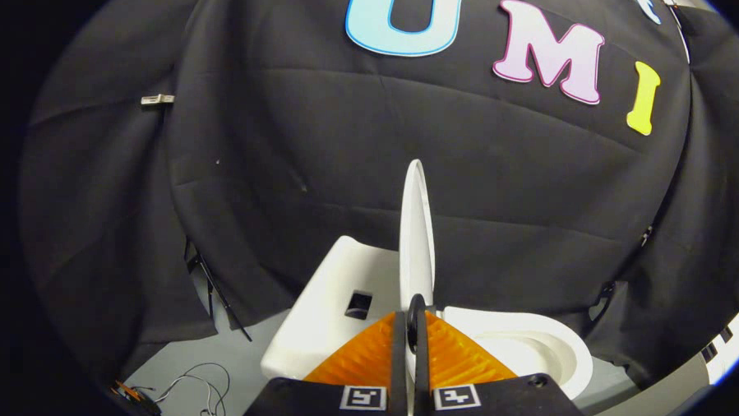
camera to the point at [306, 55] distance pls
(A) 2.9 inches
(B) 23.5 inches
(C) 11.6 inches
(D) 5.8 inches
(B)
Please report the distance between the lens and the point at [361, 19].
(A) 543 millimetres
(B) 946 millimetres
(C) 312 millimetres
(A)
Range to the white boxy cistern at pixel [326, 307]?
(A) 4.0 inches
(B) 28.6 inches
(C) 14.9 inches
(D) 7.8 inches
(C)
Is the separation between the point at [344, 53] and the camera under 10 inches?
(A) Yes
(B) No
(B)
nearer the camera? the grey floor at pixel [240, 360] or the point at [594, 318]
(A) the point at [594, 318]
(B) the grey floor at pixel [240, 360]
(B)
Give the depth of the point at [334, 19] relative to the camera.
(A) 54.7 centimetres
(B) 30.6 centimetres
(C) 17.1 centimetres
(A)
